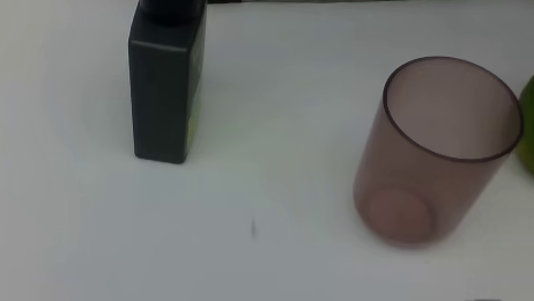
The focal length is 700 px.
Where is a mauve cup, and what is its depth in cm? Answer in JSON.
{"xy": [447, 126], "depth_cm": 39.9}
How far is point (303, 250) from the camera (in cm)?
41.1
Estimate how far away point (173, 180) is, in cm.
44.2
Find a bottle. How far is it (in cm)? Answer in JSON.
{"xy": [167, 31], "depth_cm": 36.9}
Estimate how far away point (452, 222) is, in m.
0.395
